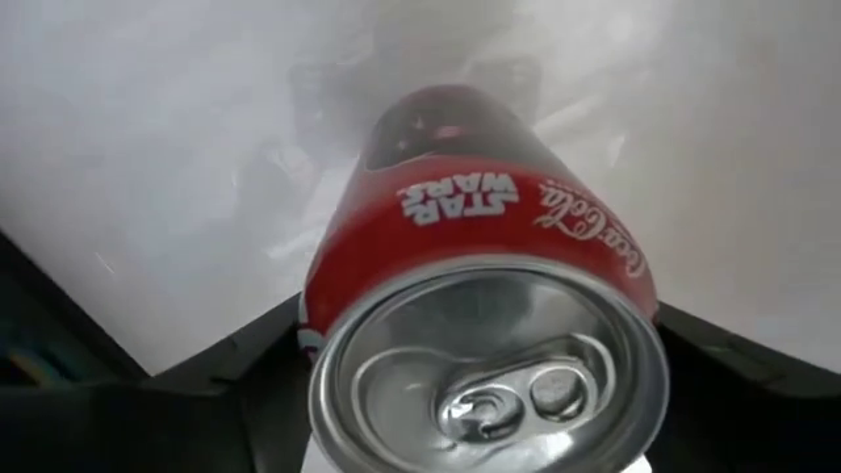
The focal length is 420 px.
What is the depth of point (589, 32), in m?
0.160
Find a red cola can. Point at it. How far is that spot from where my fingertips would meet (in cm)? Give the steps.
Where the fingertips would meet: pixel (460, 308), depth ≈ 10.9 cm
Red cola can: pixel (480, 297), depth ≈ 7.1 cm
Forward = object depth - fingertip depth = 7.1 - 10.9 = -3.8 cm
Right of the fingertips ≈ 0.0 cm
Down from the fingertips ≈ -0.8 cm
Distance = √(forward² + right² + down²) = √((-3.8)² + 0.0² + (-0.8)²) = 3.9 cm
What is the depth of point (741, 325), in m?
0.226
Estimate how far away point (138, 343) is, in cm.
20.2
